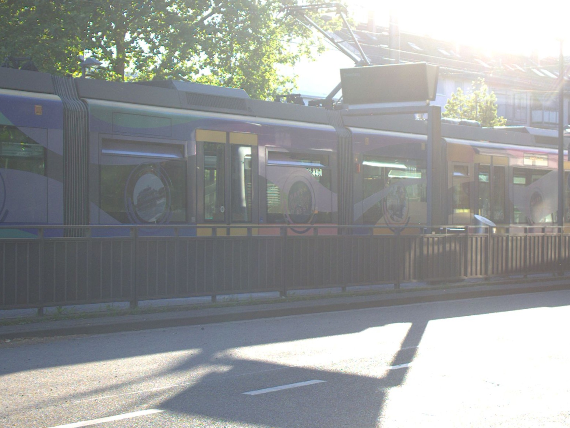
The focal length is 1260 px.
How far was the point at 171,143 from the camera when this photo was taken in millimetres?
18710

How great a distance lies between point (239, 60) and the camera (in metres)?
39.1

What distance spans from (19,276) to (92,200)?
4449 mm

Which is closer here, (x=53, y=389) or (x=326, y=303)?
(x=53, y=389)

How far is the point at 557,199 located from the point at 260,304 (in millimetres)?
14776

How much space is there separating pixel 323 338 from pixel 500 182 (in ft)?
45.9

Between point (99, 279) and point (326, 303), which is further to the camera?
point (326, 303)

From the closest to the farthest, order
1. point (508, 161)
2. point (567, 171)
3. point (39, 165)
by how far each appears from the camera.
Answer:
point (39, 165) → point (508, 161) → point (567, 171)

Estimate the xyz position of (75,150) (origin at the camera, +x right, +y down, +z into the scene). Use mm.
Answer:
(-2875, -872, 17264)

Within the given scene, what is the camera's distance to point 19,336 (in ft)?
40.3

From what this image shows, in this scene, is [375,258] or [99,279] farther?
[375,258]

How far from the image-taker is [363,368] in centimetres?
1139

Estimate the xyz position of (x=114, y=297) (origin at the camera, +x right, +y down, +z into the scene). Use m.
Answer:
(-1.92, 0.93, 14.17)

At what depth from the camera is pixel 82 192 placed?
56.6 feet

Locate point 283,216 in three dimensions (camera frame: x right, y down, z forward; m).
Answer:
(-0.03, 0.04, 20.83)

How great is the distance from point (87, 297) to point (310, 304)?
3894 millimetres

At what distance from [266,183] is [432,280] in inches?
125

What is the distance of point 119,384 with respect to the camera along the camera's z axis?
10276mm

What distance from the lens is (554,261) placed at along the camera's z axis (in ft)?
75.0

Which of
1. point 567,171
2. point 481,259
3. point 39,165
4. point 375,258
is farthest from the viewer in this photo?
point 567,171

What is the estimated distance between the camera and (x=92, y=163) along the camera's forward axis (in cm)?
1746

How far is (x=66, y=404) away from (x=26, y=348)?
3.19 meters

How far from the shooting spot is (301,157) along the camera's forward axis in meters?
25.1
